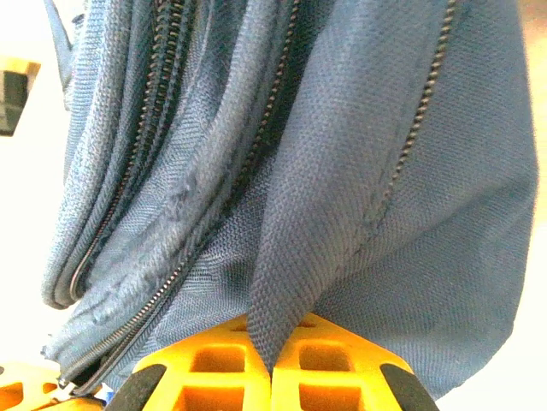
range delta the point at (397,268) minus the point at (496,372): -3.6 cm
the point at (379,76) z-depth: 6.1 cm
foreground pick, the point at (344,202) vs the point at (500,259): the point at (344,202)
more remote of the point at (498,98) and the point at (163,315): the point at (163,315)
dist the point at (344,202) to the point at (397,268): 4.3 cm
